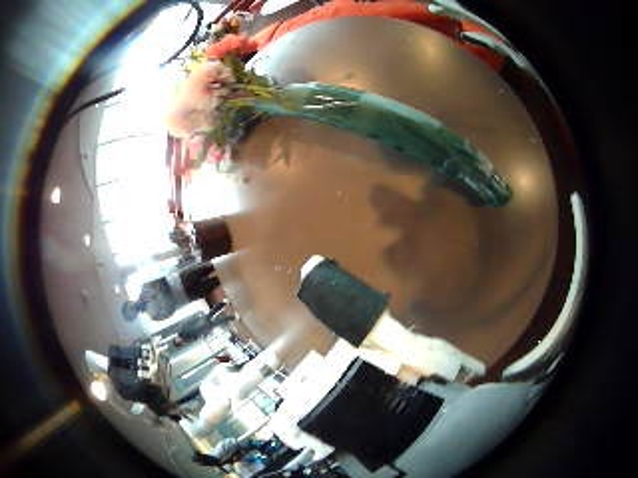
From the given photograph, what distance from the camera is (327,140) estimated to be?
0.540ft

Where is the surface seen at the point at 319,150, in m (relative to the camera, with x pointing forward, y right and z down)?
(0.175, 0.007, -0.107)

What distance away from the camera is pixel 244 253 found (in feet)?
1.181

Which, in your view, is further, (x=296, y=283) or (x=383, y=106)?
(x=296, y=283)

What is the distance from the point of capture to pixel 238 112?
17.9 centimetres

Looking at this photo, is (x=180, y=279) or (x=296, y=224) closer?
(x=296, y=224)

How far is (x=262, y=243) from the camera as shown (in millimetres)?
298

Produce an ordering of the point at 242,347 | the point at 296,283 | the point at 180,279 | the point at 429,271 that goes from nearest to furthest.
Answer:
the point at 429,271 → the point at 296,283 → the point at 180,279 → the point at 242,347

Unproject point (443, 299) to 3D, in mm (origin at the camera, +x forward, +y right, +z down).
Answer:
(125, 143, 72)

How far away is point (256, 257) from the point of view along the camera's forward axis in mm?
328

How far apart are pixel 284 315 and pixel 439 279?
316 millimetres

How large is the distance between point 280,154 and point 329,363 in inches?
13.05

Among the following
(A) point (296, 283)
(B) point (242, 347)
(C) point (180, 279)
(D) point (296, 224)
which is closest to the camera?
(D) point (296, 224)

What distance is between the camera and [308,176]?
0.640 ft

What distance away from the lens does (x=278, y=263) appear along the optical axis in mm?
282

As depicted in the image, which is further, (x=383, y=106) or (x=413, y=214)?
(x=413, y=214)

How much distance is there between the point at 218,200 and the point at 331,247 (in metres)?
0.384

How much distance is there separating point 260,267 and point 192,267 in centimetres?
161.7

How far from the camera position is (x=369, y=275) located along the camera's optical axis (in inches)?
6.92

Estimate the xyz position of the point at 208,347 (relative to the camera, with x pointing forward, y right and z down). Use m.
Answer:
(3.200, -3.195, 3.395)

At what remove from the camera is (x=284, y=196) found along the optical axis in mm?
230

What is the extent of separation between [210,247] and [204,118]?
0.988 feet

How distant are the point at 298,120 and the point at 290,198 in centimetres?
11.6
